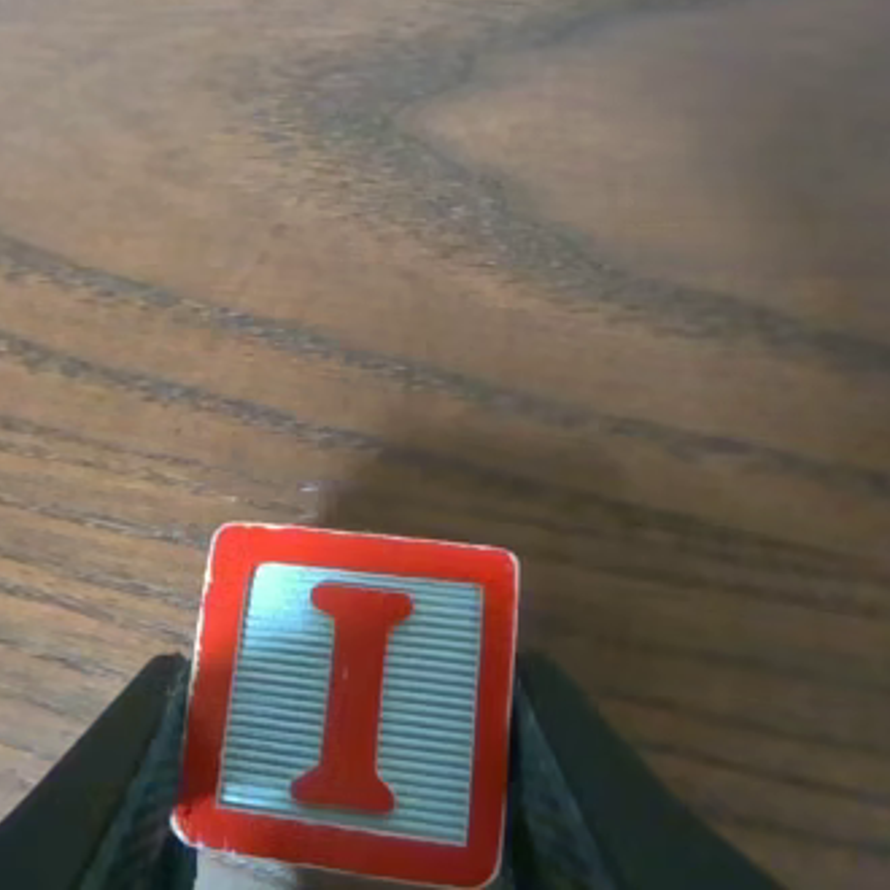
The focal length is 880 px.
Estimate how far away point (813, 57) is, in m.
0.122
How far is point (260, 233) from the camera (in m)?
0.133
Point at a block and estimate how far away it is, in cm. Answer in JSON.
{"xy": [354, 632], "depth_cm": 8.2}
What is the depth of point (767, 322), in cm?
11.3
